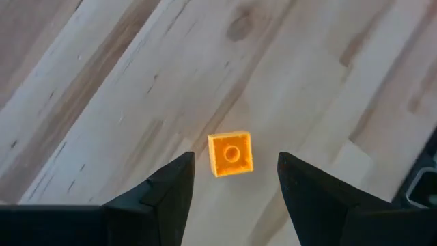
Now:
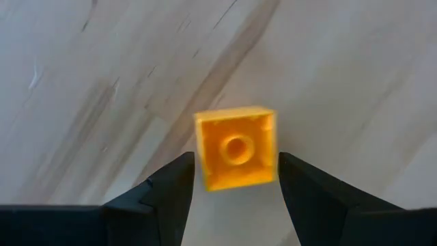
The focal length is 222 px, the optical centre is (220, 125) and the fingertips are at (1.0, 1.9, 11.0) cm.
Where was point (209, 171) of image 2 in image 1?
[217, 165]
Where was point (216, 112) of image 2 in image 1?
[220, 133]
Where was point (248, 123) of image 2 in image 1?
[238, 139]
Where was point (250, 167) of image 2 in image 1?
[239, 163]
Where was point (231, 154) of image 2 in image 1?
[229, 156]
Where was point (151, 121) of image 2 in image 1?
[182, 140]
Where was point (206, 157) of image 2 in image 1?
[215, 158]
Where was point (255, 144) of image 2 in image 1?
[241, 150]
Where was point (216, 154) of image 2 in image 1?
[221, 156]
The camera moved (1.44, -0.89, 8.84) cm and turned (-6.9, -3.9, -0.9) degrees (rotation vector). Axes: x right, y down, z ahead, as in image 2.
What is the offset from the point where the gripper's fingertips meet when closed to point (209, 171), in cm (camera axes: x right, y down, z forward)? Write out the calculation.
Match in image 1: (217, 165)
Lens distortion: small
Corrected for the turn = (217, 165) rotated by (6.9, 3.9, 0.9) degrees = (232, 138)
Disparity in y = 138 - 171 = -33 px
Pixels from centre = 138 - 125 = 13 px
Depth = (focal length · move down - pixels from centre · move ahead) / disparity = (222 · (-0.89) - 13 · 8.84) / (-33) = (-197.58 - 114.92) / (-33) = -312.5 / (-33) = 9.5 cm
Right of the camera = (x - centre x) · depth / focal length = (209 - 220) · 9.5 / 222 = -0.5 cm
Down from the camera = (y - centre y) · depth / focal length = (171 - 125) · 9.5 / 222 = 2.0 cm
Offset = (right, down, depth) - fingertips = (-0.5, 2.0, 9.5) - (1.0, 1.9, 11.0) = (-1.5, 0.1, -1.5) cm
If I closed now, would that point be between the fingertips? yes
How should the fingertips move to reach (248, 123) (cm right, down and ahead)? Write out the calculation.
Match in image 1: (238, 139)
Lens distortion: small
Corrected for the turn = (238, 139) rotated by (6.9, 3.9, 0.9) degrees = (253, 113)
Disparity in y = 113 - 123 = -10 px
Pixels from centre = 113 - 125 = -12 px
Depth = (focal length · move down - pixels from centre · move ahead) / disparity = (222 · (-0.89) - (-12) · 8.84) / (-10) = (-197.58 - (-106.08)) / (-10) = -91.5 / (-10) = 9.2 cm
Right of the camera = (x - centre x) · depth / focal length = (248 - 220) · 9.2 / 222 = 1.2 cm
Down from the camera = (y - centre y) · depth / focal length = (123 - 125) · 9.2 / 222 = -0.1 cm
Offset = (right, down, depth) - fingertips = (1.2, -0.1, 9.2) - (1.0, 1.9, 11.0) = (0.2, -2.0, -1.8) cm
If I closed now, would that point be between the fingertips? no
